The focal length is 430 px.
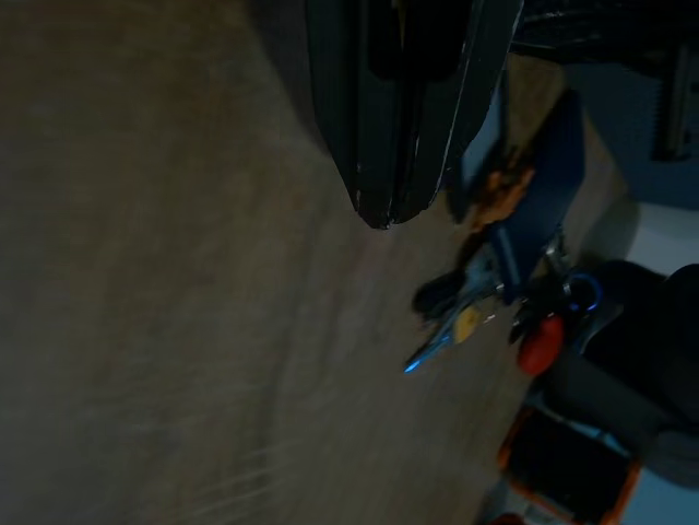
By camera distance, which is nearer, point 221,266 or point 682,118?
point 221,266

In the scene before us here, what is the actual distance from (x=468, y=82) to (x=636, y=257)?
505 mm

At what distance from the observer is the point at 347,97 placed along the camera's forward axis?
0.069 m

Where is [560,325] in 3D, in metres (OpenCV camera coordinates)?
(0.154, 0.039, 0.306)

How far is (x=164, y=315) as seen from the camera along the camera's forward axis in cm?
10.7

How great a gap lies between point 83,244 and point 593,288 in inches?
12.33

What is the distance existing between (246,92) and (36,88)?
0.139ft

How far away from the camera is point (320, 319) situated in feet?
0.487

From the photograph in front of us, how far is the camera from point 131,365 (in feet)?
0.344

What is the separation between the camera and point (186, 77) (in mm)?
92

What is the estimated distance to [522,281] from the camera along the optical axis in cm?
24.6

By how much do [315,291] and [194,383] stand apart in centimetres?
4.6

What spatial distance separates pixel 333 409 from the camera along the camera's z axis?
17.1 centimetres

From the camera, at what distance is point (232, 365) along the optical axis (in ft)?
0.418

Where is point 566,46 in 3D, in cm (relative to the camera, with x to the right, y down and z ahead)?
(8.2, -8.3, 15.8)

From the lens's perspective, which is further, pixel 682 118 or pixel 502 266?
pixel 502 266

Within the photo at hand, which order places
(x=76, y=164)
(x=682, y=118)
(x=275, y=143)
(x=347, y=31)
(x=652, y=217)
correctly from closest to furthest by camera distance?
(x=347, y=31) < (x=76, y=164) < (x=275, y=143) < (x=682, y=118) < (x=652, y=217)

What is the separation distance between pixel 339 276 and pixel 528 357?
0.218 meters

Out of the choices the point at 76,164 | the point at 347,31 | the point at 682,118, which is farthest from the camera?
the point at 682,118

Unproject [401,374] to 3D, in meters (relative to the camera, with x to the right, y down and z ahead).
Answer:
(0.026, 0.048, 0.200)

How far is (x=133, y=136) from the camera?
3.49 inches

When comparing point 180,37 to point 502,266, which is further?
point 502,266
